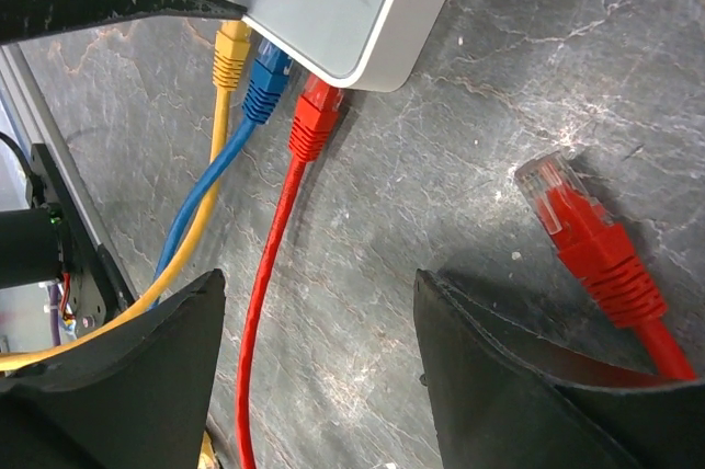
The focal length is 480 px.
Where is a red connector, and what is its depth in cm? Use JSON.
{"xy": [597, 253], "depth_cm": 10.6}
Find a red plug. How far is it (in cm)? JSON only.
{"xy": [319, 102], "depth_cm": 15.9}
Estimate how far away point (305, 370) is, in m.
0.205
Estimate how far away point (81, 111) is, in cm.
36.2
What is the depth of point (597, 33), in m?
0.111
